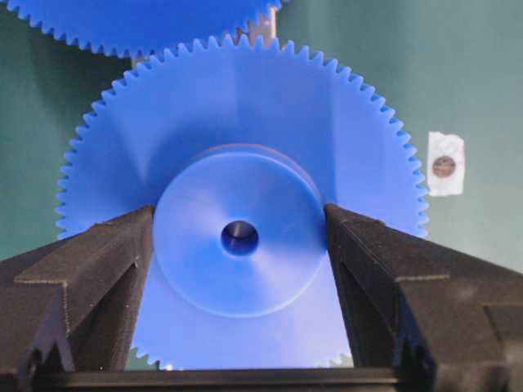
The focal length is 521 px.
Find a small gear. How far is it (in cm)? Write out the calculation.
Location: (239, 236)
Opposite edges: (60, 205), (422, 199)
Size in pixels = √((422 - 60)² + (205 - 199)²) = 362 px
Actual size ≈ 11.9 cm
Distance from the camera = focal length · actual size / size in pixels = 521 · 11.9 / 362 = 17.1 cm
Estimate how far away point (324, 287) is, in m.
0.17
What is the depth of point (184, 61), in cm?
15.8
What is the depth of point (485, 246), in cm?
27.0
